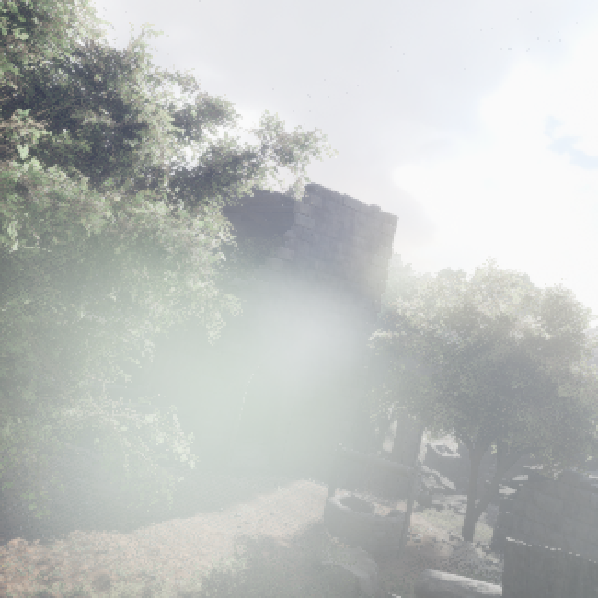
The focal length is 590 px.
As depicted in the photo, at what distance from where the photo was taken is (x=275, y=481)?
54.5 ft

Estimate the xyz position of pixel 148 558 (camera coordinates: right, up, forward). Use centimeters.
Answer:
(-234, -416, 974)

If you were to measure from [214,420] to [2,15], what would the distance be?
14484 mm

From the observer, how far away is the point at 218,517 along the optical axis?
12.6 m

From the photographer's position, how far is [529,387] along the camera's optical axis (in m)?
14.5

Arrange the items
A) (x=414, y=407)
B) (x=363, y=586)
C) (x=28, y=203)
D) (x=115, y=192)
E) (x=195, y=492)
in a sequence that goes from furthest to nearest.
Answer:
(x=414, y=407) > (x=195, y=492) > (x=363, y=586) > (x=115, y=192) > (x=28, y=203)

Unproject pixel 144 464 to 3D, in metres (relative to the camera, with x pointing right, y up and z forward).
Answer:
(-1.11, -1.23, 4.49)

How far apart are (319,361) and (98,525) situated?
11.4 meters

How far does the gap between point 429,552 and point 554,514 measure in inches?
152

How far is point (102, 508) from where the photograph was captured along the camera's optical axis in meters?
11.2

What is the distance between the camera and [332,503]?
548 inches

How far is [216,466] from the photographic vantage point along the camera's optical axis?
18351mm

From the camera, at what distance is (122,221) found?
4.73 m

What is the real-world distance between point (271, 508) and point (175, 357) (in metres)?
8.49

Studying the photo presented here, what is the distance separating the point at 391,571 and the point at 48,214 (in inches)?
424

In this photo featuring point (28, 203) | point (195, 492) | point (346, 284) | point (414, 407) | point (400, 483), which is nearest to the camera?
point (28, 203)

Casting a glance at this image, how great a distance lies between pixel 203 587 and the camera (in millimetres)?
9048

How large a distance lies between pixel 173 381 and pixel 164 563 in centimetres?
1152

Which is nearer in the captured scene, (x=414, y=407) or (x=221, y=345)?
(x=414, y=407)

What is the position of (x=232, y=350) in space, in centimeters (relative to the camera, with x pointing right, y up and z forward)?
(-196, -165, 1883)

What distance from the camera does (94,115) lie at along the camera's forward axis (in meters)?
7.66

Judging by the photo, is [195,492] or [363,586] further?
[195,492]

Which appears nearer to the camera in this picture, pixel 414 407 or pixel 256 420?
pixel 414 407
